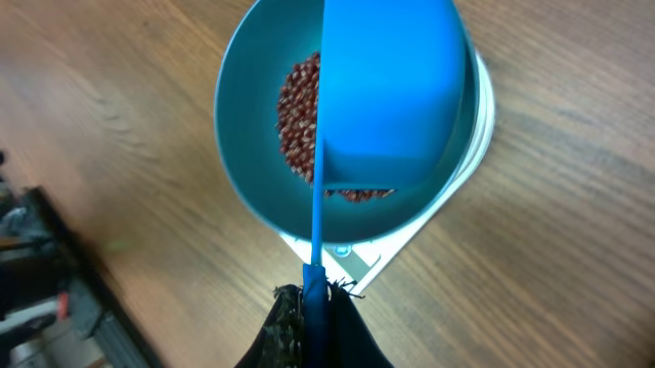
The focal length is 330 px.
| greater camera distance (the surface at (604, 199), the surface at (188, 120)) | the surface at (188, 120) |
| the surface at (622, 241) distance to camera | 21.9 centimeters |
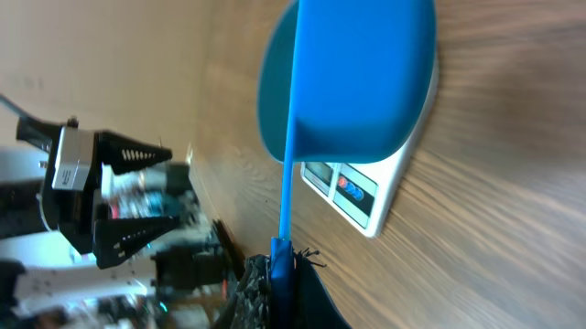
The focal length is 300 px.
| greater camera distance (the surface at (168, 243), the surface at (51, 272)) | the surface at (168, 243) |
| the surface at (55, 147) distance to camera | 24.7 centimeters |
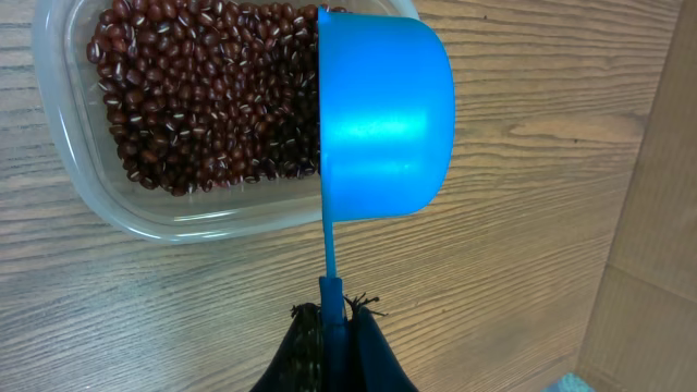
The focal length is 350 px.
| greater camera distance (the surface at (121, 95), the surface at (50, 218)) | the surface at (50, 218) |
| the surface at (380, 323) distance to camera | 33.8 centimeters |
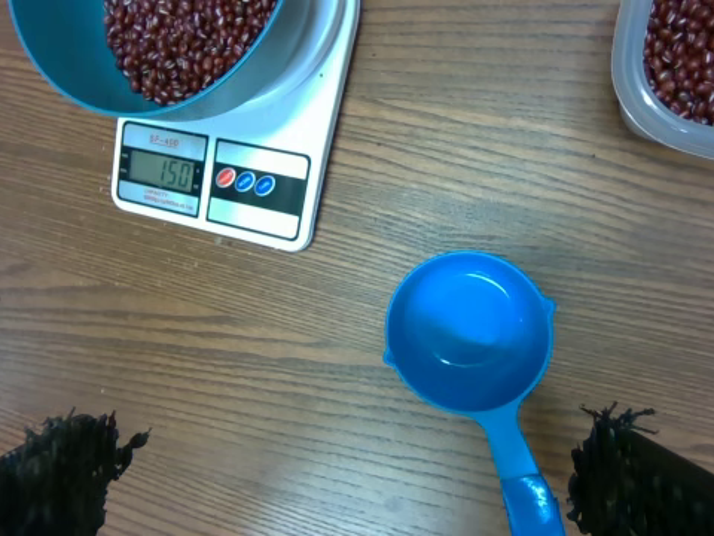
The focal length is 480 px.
| greater camera distance (the surface at (161, 179), the surface at (585, 24)) | the surface at (161, 179) |
| the surface at (438, 380) distance to camera | 27.7 centimeters |
